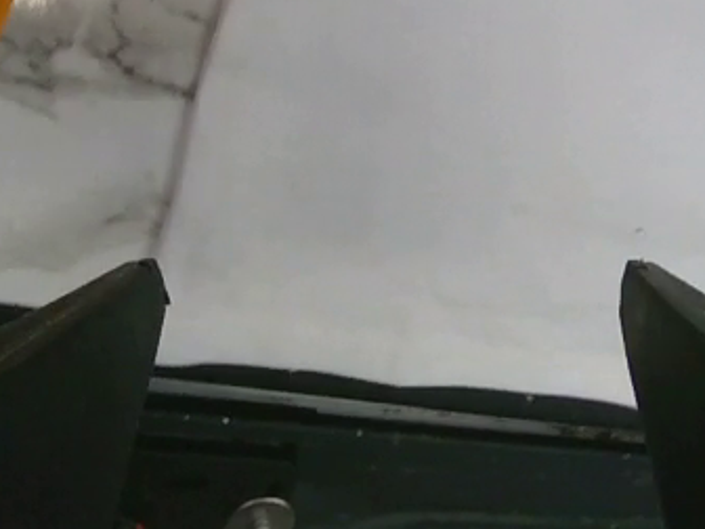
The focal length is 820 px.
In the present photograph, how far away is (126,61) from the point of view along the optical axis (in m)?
0.254

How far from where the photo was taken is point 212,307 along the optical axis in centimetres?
30.9

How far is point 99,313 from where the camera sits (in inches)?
4.98

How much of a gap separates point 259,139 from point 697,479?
0.652 feet

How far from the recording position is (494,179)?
12.09 inches

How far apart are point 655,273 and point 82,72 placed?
188 millimetres

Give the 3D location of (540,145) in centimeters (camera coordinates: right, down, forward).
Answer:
(7.1, -4.5, 30.4)

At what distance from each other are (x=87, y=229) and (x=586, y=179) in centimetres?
18.5

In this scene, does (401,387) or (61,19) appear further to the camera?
(401,387)

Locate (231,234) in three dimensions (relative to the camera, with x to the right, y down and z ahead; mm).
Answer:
(-42, -11, 295)

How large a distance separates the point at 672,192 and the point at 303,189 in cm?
15.5

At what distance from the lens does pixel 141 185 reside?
0.277 metres

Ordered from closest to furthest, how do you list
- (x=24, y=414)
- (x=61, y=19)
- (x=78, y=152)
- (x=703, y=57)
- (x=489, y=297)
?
(x=24, y=414) < (x=61, y=19) < (x=78, y=152) < (x=703, y=57) < (x=489, y=297)

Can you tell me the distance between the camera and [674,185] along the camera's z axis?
1.080 ft

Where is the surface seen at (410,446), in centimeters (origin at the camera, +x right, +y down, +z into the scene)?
(2.6, 7.9, 37.1)

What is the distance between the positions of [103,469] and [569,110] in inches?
8.81

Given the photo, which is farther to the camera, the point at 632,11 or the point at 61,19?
the point at 632,11

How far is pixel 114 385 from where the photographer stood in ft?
0.437

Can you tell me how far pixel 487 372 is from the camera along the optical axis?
360mm

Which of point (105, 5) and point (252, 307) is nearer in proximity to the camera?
point (105, 5)

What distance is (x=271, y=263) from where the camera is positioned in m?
0.305

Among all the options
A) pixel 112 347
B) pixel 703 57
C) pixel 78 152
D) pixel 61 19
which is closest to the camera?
pixel 112 347

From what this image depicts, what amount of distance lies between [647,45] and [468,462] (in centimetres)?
20.4
